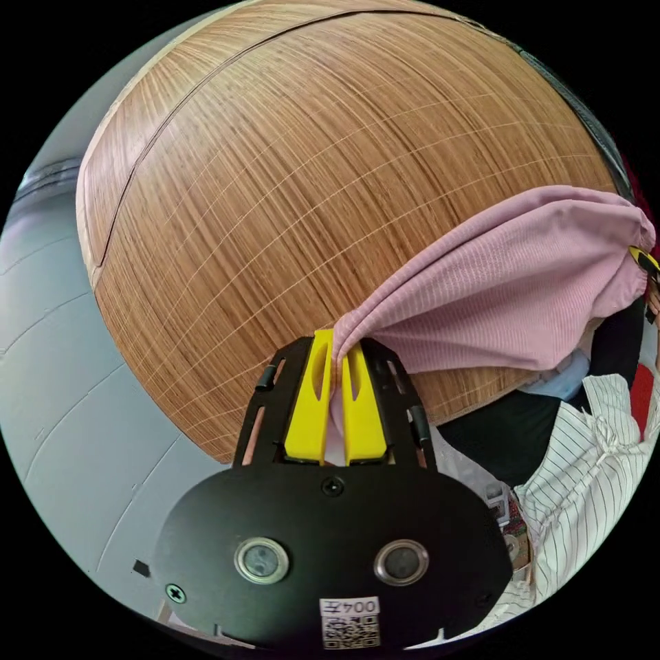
the surface at <256, 490> depth - 4.3 centimetres
depth reading for the surface at <390, 503> - 4.1 centimetres
nearer item, the surface at <368, 454> vs the surface at <240, 496> - The surface at <240, 496>
measured depth of the surface at <416, 474> - 4.8 centimetres
